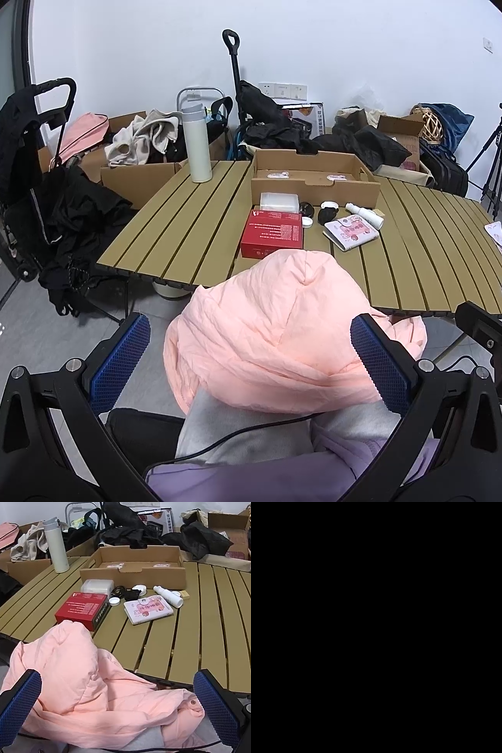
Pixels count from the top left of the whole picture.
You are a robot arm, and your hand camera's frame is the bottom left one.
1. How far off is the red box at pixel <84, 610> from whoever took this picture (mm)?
~420 millimetres
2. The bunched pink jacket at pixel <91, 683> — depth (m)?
~0.232 metres
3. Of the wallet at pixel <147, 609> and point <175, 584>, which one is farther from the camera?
point <175, 584>
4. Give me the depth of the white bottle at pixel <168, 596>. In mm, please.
~453 millimetres
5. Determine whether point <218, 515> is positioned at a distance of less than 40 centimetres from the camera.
no
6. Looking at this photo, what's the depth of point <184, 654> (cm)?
~34.8 centimetres
